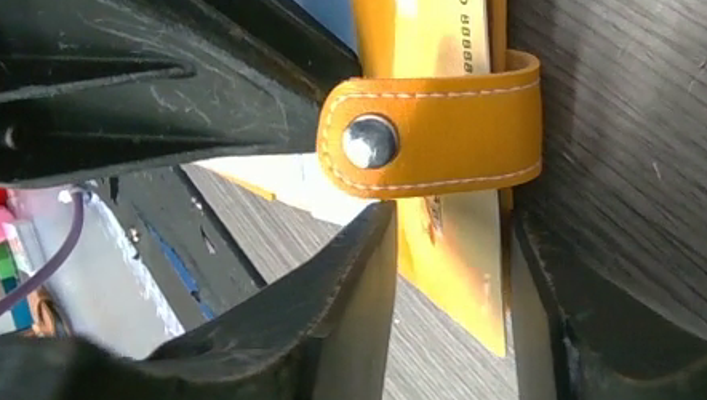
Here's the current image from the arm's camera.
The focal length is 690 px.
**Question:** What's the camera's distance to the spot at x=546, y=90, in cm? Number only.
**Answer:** 13.0

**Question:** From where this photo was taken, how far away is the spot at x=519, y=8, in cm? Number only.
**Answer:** 12.9

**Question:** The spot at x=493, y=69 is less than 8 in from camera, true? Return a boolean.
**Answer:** true

